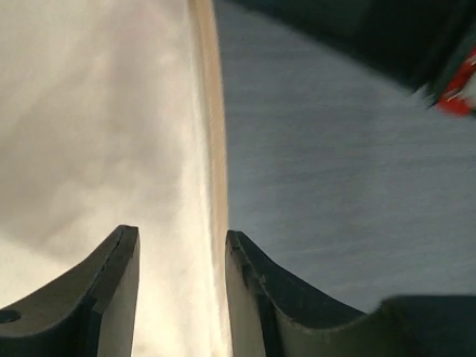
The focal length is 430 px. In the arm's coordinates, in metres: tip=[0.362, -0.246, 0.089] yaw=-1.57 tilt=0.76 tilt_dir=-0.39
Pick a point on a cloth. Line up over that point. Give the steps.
Cloth: at (34, 108)
Where the gripper would land: (133, 196)
Error right in the picture ≈ -0.045 m
Error up in the picture ≈ 0.045 m
Picture right, in the arm's axes = (cos(yaw), sin(yaw)) = (cos(-1.57), sin(-1.57)) = (0.001, -1.000)
Picture up, in the arm's axes = (-sin(yaw), cos(yaw)) = (1.000, 0.001)
Move = error right · picture right + error up · picture up = -0.045 · (0.001, -1.000) + 0.045 · (1.000, 0.001) = (0.045, 0.045) m
Goal = tip + move = (0.362, -0.246) + (0.045, 0.045) = (0.407, -0.201) m
Length of the move = √(0.045² + 0.045²) = 0.064 m
Already lined up (within 0.02 m)? 0.064 ≥ 0.02, so no
